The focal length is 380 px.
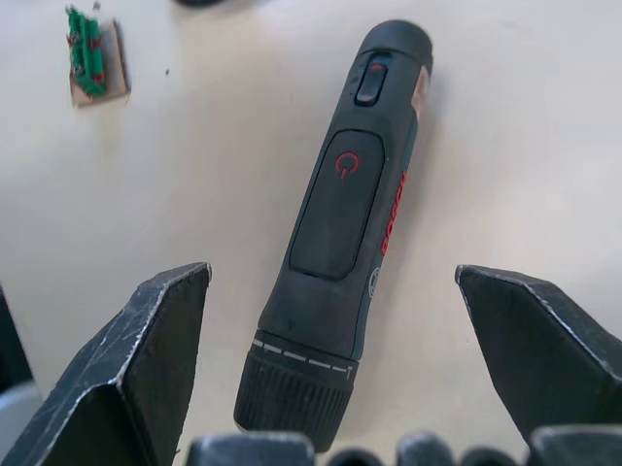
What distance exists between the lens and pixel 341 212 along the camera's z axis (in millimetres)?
132

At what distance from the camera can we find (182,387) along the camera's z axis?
3.07 inches

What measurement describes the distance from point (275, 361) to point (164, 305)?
5.8cm

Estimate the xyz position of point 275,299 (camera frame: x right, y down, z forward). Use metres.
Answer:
(-0.012, 0.023, 0.129)

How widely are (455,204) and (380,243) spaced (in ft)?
0.163

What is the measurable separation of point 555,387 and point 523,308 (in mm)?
15

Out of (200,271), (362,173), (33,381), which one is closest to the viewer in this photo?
(200,271)

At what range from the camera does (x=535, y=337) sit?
7.2cm

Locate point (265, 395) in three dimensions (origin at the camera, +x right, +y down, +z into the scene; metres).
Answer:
(-0.014, 0.052, 0.121)

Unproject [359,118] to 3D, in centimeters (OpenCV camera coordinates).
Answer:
(1.8, -4.2, 14.1)

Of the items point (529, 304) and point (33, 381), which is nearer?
point (529, 304)

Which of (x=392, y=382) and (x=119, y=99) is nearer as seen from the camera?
(x=392, y=382)

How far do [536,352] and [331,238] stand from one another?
0.071 m

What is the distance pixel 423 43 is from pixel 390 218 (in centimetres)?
7.6

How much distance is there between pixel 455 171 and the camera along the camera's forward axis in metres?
0.165

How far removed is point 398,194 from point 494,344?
7.0 cm

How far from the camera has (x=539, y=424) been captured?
7.2 centimetres

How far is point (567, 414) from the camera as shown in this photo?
0.065 meters

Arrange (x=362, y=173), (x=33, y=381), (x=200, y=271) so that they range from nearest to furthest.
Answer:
(x=200, y=271) < (x=362, y=173) < (x=33, y=381)

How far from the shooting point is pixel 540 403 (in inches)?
2.82

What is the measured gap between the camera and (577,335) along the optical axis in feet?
0.210

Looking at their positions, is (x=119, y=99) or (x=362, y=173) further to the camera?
(x=119, y=99)

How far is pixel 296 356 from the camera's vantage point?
0.394ft
